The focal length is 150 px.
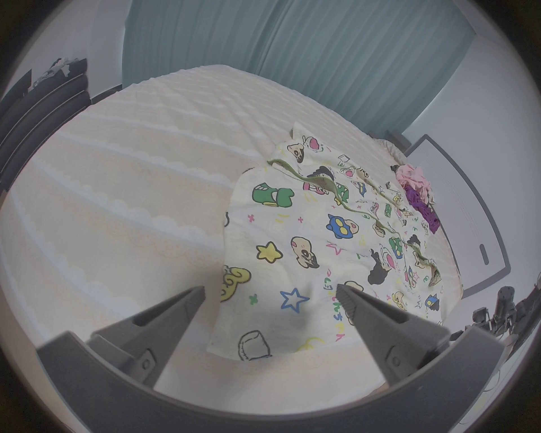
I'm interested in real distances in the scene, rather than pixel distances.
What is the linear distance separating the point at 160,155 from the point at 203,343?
210 mm

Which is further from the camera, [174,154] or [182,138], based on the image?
[182,138]

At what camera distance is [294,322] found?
0.109m

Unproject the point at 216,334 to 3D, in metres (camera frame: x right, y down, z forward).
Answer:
(-0.040, 0.089, 0.088)

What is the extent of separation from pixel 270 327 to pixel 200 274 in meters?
0.071

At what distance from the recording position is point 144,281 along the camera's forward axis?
0.283 ft

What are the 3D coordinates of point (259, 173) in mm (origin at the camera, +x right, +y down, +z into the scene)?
(-13, -58, 196)

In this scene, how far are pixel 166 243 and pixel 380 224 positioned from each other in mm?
348

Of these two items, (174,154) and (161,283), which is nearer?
(161,283)

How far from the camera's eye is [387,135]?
4.360 ft

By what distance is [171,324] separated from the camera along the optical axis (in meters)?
0.053

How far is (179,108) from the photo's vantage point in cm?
22.8

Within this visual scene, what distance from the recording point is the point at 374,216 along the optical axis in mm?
259

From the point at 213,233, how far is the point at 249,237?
0.035 metres

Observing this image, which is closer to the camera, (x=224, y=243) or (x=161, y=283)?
(x=161, y=283)

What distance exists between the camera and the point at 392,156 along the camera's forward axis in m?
0.972

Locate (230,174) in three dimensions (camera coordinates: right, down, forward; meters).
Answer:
(-0.050, -0.053, 0.181)

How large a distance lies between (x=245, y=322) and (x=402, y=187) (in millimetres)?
875

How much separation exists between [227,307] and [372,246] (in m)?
0.227

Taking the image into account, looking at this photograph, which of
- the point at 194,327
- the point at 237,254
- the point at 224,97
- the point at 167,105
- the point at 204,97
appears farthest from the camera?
the point at 224,97

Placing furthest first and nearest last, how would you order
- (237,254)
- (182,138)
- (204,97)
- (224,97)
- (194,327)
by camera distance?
(224,97)
(204,97)
(182,138)
(237,254)
(194,327)

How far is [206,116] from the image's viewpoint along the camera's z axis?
0.240 m

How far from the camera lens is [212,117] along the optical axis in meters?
0.245
